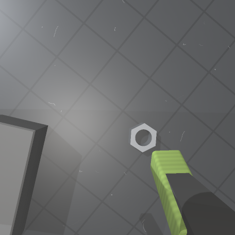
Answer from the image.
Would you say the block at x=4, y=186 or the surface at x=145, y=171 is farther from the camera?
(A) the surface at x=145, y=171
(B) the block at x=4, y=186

(A) the surface at x=145, y=171

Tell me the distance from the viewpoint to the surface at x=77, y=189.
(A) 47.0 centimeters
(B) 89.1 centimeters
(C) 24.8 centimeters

(C) 24.8 centimeters

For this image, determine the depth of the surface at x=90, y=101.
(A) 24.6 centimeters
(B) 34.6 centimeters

(A) 24.6 centimeters

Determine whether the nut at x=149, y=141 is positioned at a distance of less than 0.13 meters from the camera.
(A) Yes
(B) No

(B) No

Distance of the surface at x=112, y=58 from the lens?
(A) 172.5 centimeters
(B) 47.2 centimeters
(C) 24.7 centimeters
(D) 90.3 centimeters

(C) 24.7 centimeters

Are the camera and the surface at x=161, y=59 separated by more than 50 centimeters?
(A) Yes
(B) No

(B) No

